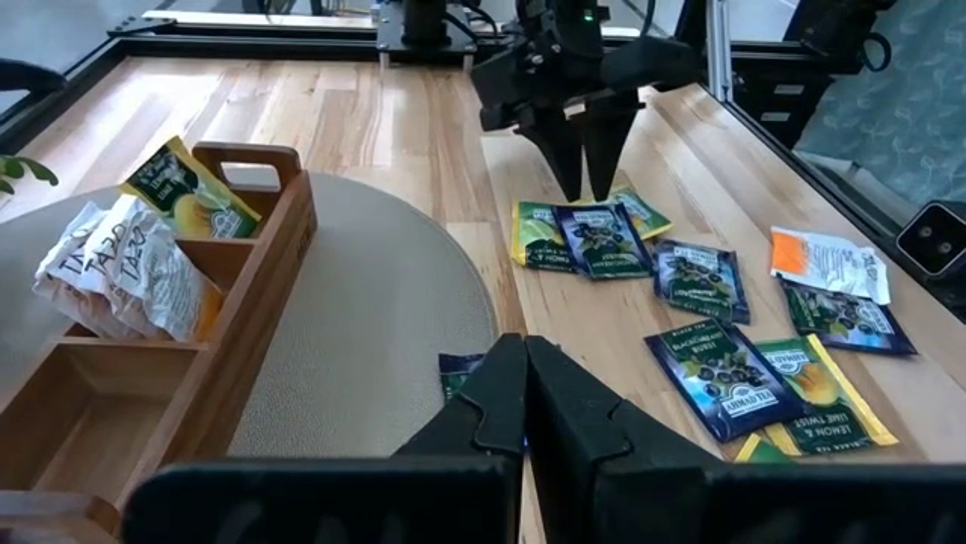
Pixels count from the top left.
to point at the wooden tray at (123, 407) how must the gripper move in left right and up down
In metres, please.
0.195 m to the left, 0.090 m down.

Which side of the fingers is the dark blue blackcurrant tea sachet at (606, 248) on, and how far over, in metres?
0.079 m to the right.

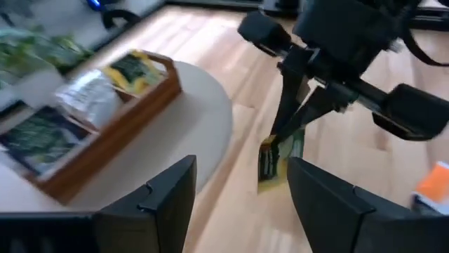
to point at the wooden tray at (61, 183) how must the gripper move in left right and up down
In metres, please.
0.201 m to the left, 0.093 m down.

